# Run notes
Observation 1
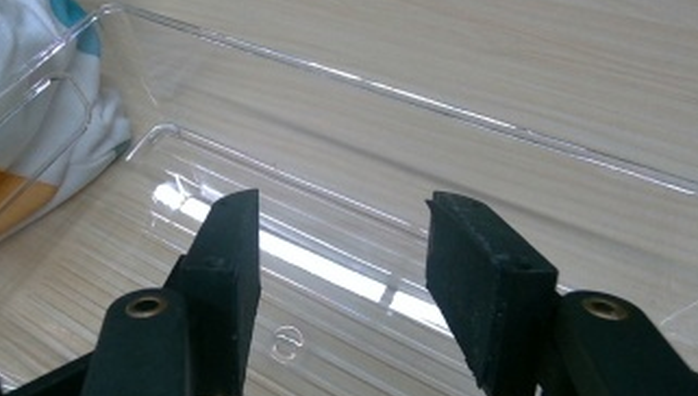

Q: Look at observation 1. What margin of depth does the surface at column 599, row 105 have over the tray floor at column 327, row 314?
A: about 6.7 cm
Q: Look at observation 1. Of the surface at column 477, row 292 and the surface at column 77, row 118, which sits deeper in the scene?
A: the surface at column 77, row 118
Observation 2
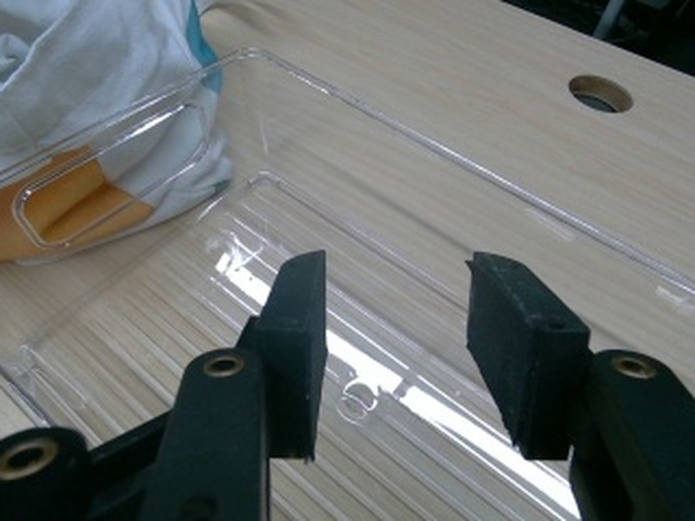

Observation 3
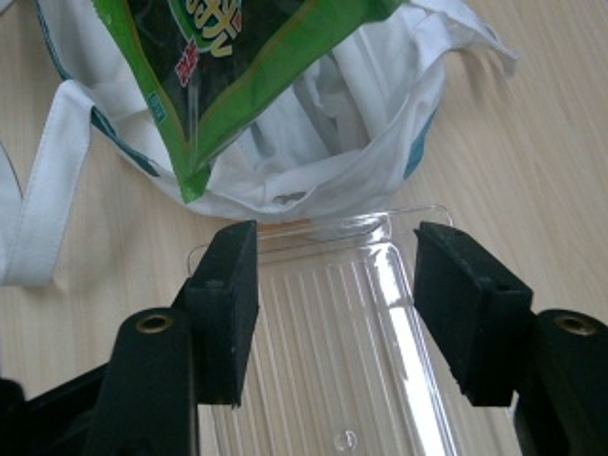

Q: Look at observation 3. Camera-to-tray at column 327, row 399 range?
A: about 27.8 cm
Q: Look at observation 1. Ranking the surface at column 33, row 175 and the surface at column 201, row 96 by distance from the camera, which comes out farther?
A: the surface at column 201, row 96
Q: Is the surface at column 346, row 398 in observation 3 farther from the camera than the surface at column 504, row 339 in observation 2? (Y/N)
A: Y
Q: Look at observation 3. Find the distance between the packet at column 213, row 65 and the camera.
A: about 14.6 cm
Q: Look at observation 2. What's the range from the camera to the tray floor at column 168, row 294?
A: about 22.5 cm
